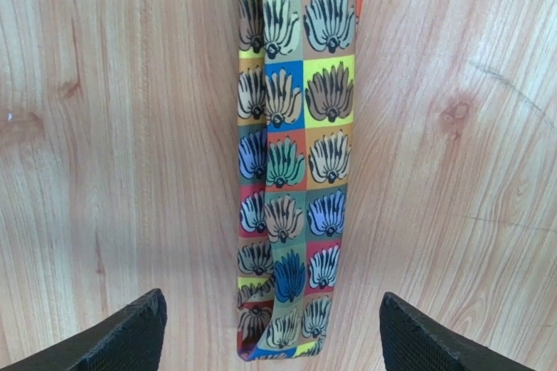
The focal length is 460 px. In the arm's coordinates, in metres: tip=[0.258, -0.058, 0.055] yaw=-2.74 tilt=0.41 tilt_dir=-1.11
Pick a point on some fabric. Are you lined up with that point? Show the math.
Fabric: at (298, 20)
Where the gripper would land: (274, 263)
Gap right in the image ≈ 0.006 m
Gap up in the image ≈ 0.083 m
Image right, in the arm's axes = (cos(yaw), sin(yaw)) = (cos(-2.74), sin(-2.74)) = (-0.920, -0.391)
Image up, in the arm's axes = (-sin(yaw), cos(yaw)) = (0.391, -0.920)
Move = gap right · image right + gap up · image up = 0.006 · (-0.920, -0.391) + 0.083 · (0.391, -0.920) = (0.027, -0.079) m
New position = tip + move = (0.258, -0.058) + (0.027, -0.079) = (0.285, -0.137) m
Distance to move = √(0.027² + (-0.079)²) = 0.083 m
Lined up (within 0.02 m)? 0.083 ≥ 0.02, so no
